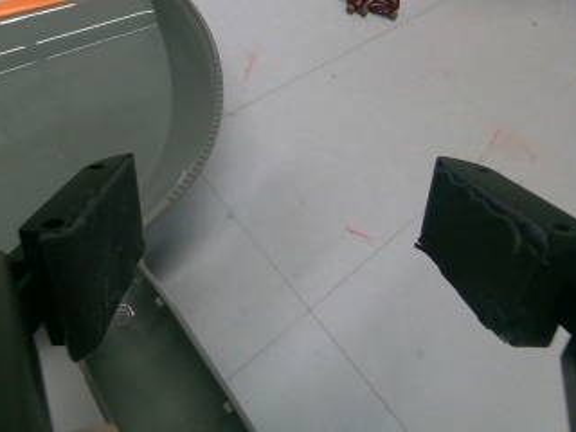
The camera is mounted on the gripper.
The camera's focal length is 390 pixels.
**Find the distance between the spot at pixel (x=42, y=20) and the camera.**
0.180 m

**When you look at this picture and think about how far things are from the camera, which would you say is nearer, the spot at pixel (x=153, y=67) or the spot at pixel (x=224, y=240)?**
the spot at pixel (x=224, y=240)

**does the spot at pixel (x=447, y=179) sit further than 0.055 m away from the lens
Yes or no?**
yes

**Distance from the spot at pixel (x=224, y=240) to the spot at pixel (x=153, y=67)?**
0.095 m

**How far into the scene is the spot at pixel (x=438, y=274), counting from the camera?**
0.176 m

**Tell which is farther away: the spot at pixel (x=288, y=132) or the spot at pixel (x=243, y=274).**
the spot at pixel (x=288, y=132)

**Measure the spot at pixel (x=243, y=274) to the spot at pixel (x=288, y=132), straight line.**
0.074 m

